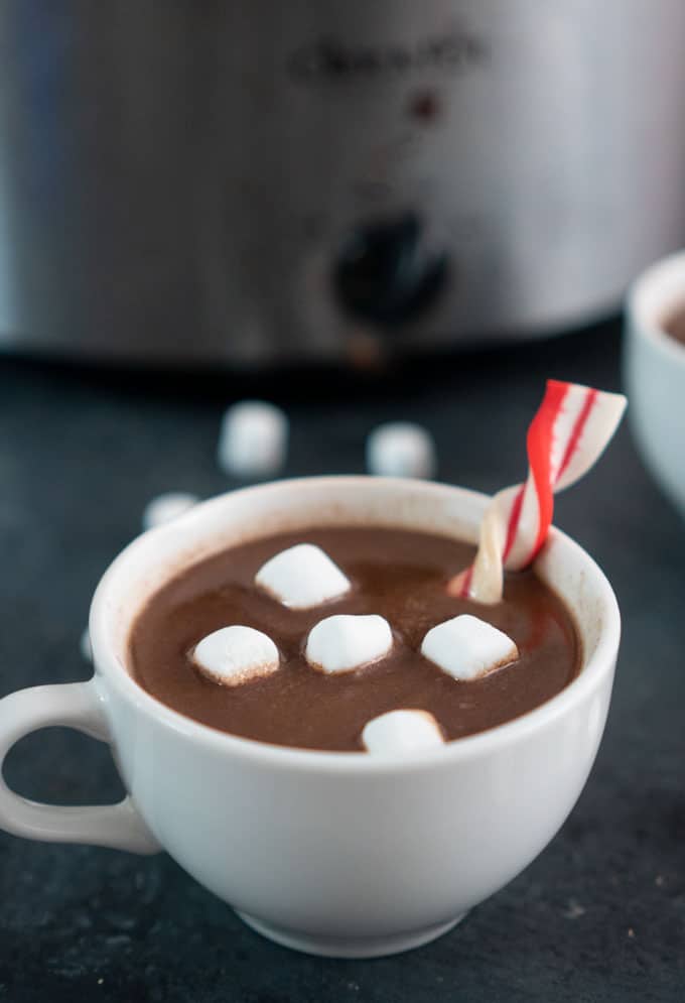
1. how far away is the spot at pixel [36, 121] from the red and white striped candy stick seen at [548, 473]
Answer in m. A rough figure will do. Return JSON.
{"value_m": 0.19}
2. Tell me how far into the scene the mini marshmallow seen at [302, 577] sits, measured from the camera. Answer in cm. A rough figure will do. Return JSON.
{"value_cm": 37}
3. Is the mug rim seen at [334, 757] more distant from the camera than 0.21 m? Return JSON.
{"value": true}
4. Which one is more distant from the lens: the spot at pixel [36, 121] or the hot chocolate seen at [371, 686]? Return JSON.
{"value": "spot at pixel [36, 121]"}
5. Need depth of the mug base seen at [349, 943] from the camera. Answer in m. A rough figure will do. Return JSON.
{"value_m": 0.35}
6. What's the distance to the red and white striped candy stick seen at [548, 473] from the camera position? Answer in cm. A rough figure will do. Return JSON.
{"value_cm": 37}
